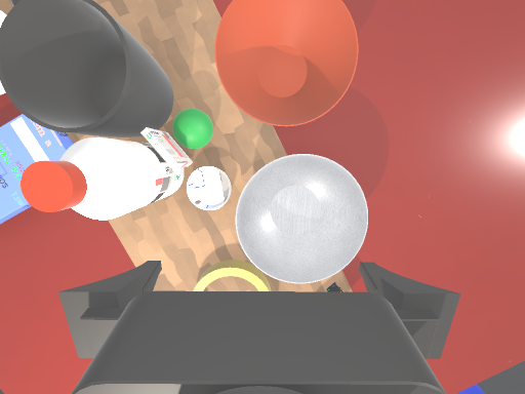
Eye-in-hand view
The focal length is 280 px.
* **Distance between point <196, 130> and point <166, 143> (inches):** 1.3
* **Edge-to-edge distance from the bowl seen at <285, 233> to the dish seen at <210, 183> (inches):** 0.9
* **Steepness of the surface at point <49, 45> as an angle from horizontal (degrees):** 89
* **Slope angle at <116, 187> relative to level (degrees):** 61
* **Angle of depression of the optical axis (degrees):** 82
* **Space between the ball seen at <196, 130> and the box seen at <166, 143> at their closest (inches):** 0.3
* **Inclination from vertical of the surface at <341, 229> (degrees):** 38
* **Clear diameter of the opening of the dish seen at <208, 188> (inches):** 1.8
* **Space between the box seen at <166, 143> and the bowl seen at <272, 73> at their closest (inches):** 3.1
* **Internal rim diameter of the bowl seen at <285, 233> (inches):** 5.1
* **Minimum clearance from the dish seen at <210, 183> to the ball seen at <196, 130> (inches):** 0.8
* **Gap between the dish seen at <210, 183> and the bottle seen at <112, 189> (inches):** 0.4
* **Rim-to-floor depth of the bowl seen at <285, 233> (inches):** 2.2
